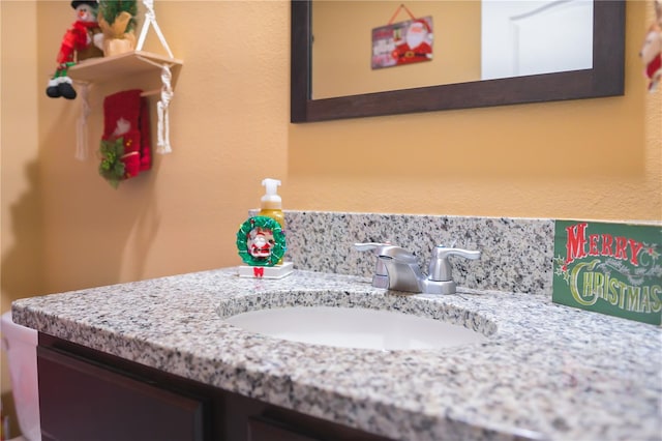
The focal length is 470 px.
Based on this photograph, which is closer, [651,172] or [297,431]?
[297,431]

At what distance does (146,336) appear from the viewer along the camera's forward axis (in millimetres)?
526

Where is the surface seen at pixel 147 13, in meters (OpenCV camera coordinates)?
(-0.49, -0.55, 1.26)

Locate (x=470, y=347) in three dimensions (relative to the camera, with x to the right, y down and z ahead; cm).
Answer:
(14, 13, 47)

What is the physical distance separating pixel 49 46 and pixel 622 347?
6.44 ft

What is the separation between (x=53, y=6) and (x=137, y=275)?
3.47 ft

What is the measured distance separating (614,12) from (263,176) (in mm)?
748

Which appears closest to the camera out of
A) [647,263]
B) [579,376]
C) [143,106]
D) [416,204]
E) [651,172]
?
[579,376]

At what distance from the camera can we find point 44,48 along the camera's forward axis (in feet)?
5.69

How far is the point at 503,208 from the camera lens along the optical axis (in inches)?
32.3

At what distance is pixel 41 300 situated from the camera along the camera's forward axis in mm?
706

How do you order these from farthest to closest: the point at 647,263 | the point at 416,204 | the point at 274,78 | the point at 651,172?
the point at 274,78, the point at 416,204, the point at 651,172, the point at 647,263

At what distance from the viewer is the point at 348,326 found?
31.1 inches

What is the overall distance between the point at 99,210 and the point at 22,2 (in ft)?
2.84

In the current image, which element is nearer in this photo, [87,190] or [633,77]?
[633,77]

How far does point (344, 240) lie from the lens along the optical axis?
94cm

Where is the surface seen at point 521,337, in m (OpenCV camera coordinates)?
(0.21, 0.13, 0.52)

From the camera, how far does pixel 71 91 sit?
1.38 metres

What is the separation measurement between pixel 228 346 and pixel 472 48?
69 centimetres

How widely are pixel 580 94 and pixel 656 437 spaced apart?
58 cm

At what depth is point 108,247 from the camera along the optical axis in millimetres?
1507

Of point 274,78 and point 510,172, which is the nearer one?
point 510,172

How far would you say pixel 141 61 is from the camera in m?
1.23
